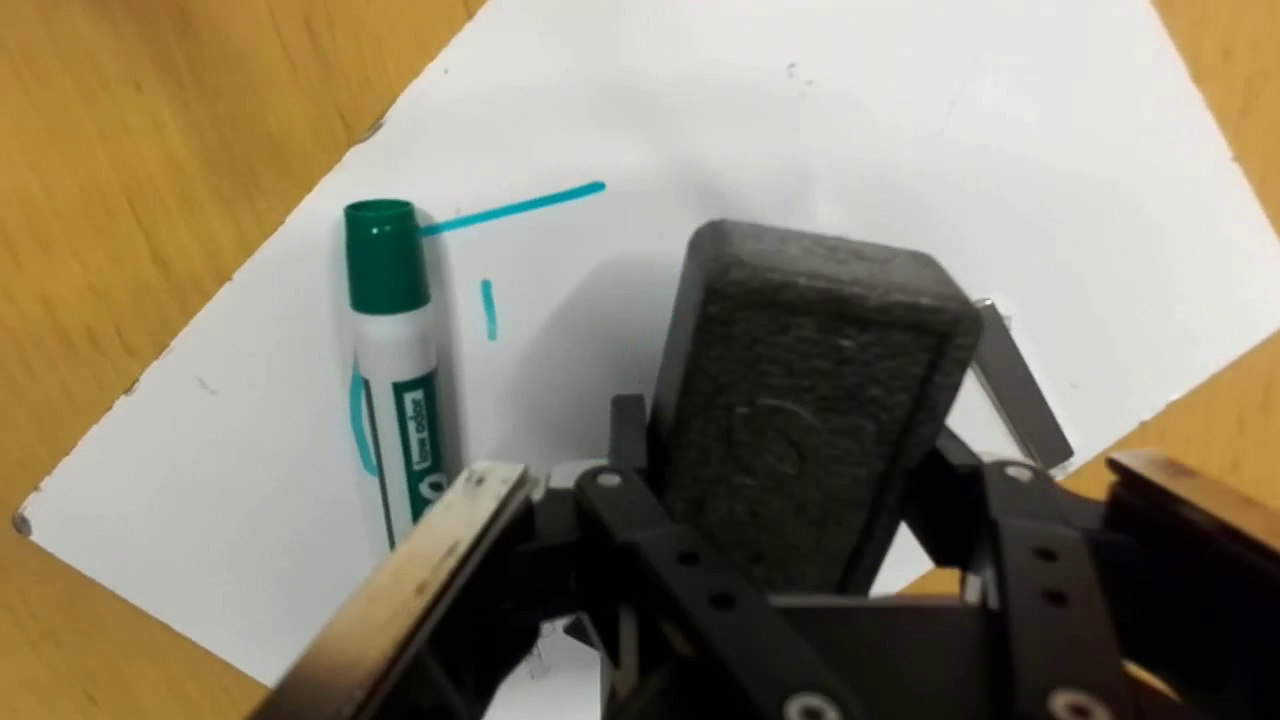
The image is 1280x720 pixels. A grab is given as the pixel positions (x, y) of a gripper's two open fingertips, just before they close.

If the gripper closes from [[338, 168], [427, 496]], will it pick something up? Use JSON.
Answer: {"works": true}

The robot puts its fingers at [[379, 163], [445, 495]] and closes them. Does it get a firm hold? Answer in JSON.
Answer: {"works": true}

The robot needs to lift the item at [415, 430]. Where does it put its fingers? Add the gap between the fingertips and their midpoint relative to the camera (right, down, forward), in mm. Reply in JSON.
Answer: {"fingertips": [[326, 347], [486, 344]], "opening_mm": 40, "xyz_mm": [-60, -4, 186]}

